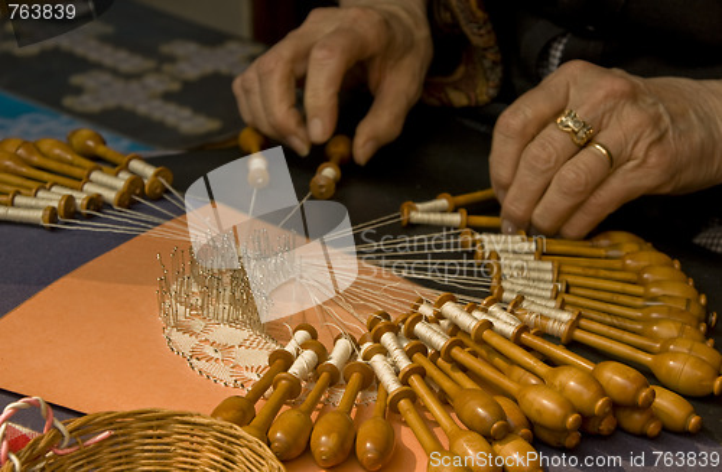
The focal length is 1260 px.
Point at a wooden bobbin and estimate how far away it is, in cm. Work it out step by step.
Position in the image: (522, 393)
Opposite edges: (406, 322), (578, 426)
Span in the image = √((578 - 406)² + (426 - 322)²) = 201 px
Physical span ≈ 9.5 cm
Depth = focal length · physical span / span in the image = 1260 · 9.5 / 201 = 59.6 cm
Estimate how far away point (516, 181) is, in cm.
75.0
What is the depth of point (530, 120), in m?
0.741
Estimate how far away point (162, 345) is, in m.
0.666
